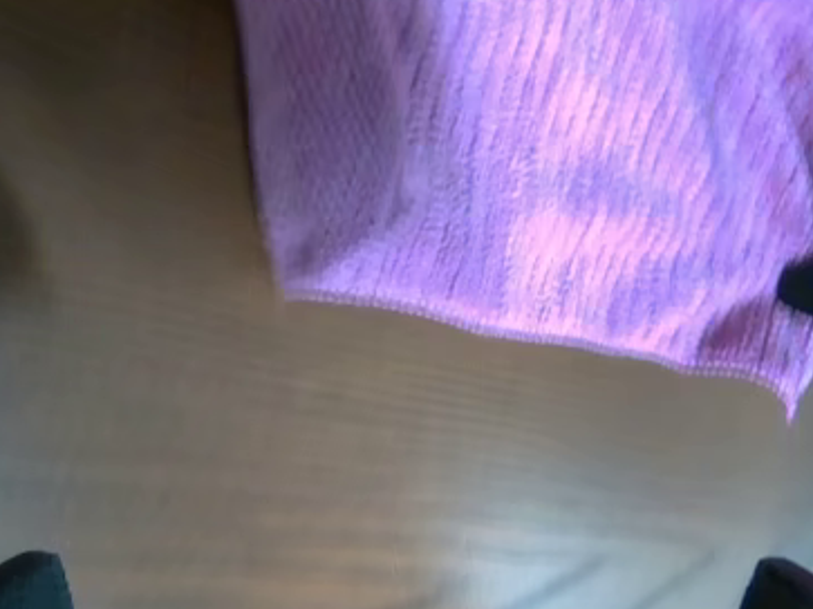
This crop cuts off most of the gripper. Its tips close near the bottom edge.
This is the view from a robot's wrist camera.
lateral gap from the jaws to the mauve cloth at x=567, y=108: Right by 5.0 cm
the mauve cloth at x=567, y=108 above/below tool axis (wrist cam): Up by 3.9 cm
fingertips to the mauve cloth at x=567, y=108 along approach axis: 14.6 cm
